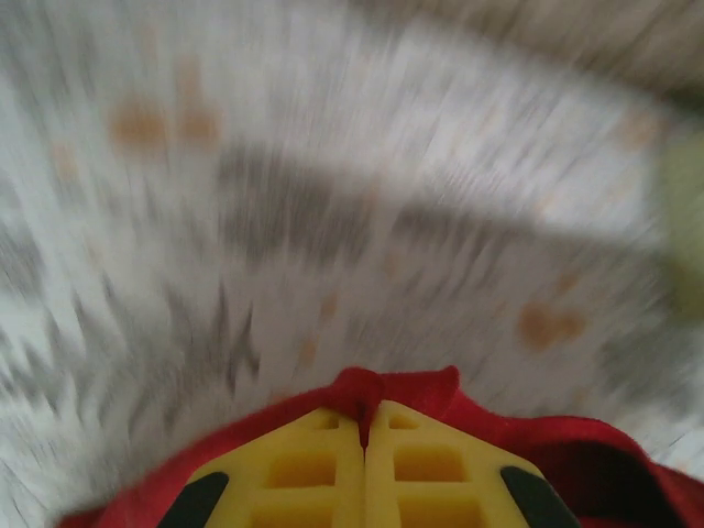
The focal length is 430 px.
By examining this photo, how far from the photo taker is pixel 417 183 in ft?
1.227

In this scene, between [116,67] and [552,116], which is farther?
[552,116]

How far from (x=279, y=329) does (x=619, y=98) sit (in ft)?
1.515

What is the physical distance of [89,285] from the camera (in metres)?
0.277

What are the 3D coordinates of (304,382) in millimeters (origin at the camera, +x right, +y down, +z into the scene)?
(-38, 86, 314)

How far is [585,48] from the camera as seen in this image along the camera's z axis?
17.61 inches

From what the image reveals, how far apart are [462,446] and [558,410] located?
0.371 metres

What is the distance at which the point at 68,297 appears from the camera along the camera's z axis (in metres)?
0.272

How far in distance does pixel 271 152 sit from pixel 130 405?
20.4 cm

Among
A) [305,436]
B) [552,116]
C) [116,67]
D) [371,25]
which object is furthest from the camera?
[552,116]

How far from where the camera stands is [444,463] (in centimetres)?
7.1

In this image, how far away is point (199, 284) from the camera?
11.83 inches

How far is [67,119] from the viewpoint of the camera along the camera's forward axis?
28.9 cm

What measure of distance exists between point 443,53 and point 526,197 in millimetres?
159

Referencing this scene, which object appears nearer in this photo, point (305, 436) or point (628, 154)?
point (305, 436)

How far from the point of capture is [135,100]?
1.002 feet

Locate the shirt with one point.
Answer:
(370,385)

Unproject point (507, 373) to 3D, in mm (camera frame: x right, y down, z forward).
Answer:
(133, 95, 374)
